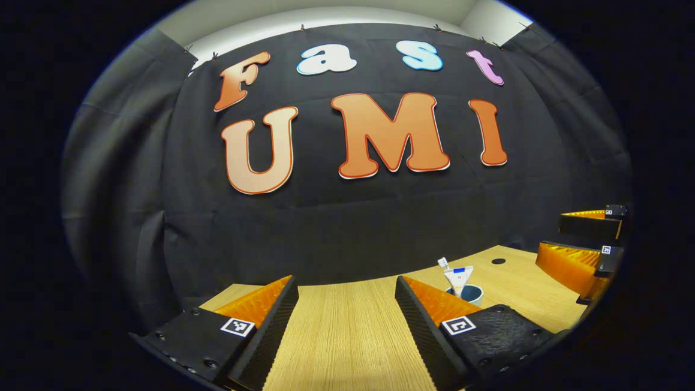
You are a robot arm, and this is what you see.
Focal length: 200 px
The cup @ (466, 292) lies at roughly twenty-seven centimetres from the camera.
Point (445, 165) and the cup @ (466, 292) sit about forty-nine centimetres from each other.
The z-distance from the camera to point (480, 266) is fifty centimetres.
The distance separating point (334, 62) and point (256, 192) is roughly sixty-eight centimetres.
